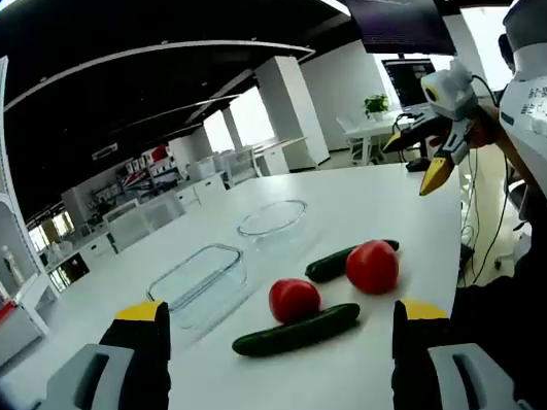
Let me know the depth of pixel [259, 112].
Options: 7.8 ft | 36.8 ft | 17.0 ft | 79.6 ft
17.0 ft
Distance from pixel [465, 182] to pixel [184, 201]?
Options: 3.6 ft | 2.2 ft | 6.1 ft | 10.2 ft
10.2 ft
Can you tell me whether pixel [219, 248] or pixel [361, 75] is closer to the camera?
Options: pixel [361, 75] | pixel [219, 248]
pixel [219, 248]
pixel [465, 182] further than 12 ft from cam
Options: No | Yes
No
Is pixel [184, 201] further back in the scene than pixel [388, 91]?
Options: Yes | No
No
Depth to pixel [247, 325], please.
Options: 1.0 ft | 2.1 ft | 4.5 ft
1.0 ft
